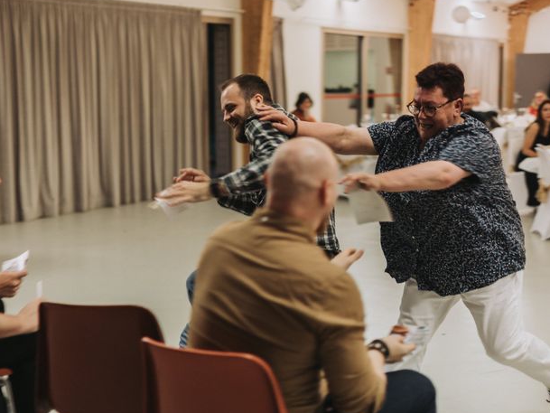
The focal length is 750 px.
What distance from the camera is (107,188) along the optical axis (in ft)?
29.2

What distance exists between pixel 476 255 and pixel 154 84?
7098mm

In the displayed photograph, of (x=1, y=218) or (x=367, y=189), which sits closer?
(x=367, y=189)

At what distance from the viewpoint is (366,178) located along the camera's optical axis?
7.56 feet

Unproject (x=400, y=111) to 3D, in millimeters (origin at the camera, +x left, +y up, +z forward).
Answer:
(-2128, 1608, 12648)

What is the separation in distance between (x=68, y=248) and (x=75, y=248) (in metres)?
0.06

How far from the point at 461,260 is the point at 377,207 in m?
0.52

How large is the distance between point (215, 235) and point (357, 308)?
368mm

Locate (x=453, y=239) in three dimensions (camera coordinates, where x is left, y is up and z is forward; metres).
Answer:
(-0.64, -0.12, 2.67)

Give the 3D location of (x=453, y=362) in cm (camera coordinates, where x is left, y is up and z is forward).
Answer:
(-90, -79, 377)

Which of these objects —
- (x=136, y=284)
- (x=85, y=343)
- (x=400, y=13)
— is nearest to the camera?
(x=85, y=343)

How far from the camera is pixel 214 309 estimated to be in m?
1.66

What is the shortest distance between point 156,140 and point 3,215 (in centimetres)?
222

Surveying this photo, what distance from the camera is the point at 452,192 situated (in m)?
2.63

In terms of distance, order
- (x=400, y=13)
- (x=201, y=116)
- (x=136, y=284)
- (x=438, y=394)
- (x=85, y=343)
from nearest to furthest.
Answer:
(x=85, y=343)
(x=438, y=394)
(x=136, y=284)
(x=201, y=116)
(x=400, y=13)

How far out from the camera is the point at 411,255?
278 cm

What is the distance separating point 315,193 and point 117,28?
7.61 m

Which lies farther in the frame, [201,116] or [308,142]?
[201,116]

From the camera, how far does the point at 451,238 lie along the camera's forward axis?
2.68 metres

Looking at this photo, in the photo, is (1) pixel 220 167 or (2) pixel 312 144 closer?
(2) pixel 312 144

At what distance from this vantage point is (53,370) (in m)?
2.23

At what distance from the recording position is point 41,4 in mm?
7951

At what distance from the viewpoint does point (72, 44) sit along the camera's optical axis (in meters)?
8.28
